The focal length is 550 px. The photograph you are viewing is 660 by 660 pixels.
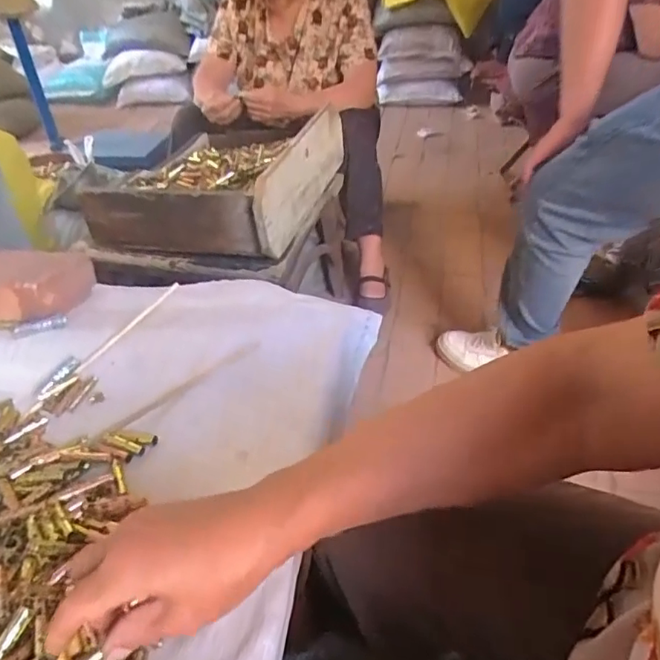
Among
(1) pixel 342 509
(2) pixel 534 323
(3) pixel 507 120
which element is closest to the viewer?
(1) pixel 342 509

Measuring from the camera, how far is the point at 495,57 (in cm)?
246.6

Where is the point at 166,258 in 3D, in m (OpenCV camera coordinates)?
(-0.295, -0.129, 0.983)

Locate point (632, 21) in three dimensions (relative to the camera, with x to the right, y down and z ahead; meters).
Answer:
(0.828, -0.845, 1.492)

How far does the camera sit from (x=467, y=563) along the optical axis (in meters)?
0.495

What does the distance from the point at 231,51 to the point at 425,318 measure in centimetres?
85.8

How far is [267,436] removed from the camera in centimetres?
45.7

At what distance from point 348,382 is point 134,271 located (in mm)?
629

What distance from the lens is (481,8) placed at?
2396 millimetres

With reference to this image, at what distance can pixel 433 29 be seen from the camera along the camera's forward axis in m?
2.478

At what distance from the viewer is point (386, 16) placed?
98.10 inches

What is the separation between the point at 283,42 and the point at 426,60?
142.0 centimetres

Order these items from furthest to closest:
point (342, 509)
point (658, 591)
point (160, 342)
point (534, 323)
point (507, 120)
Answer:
1. point (507, 120)
2. point (534, 323)
3. point (160, 342)
4. point (342, 509)
5. point (658, 591)

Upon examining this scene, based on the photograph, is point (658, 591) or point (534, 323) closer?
point (658, 591)

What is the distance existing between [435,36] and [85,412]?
2.535m

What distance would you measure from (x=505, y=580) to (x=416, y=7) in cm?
255.4

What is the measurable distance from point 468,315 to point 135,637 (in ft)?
4.358

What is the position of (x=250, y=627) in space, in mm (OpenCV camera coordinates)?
(-49, 186, 340)

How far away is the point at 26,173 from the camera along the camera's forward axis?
1248mm

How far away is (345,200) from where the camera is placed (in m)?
1.350

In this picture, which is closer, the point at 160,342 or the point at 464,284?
the point at 160,342

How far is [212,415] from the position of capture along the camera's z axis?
0.470 meters

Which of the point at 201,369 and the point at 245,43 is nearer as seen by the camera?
the point at 201,369
